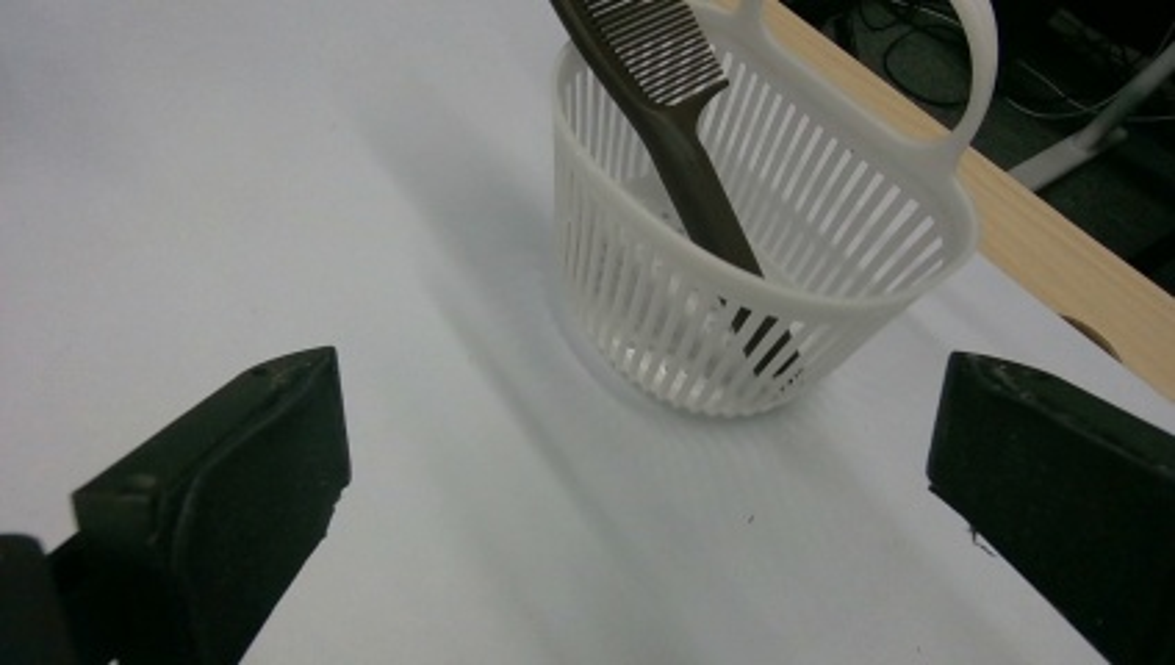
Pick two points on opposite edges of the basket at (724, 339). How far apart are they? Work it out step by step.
Real span ≈ 13.0 cm
Edge pixels: (775, 42), (775, 405)
Apparent span = 405 - 42 = 363 px
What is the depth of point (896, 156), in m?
0.192
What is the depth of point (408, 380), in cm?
23.6
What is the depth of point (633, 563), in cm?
20.8
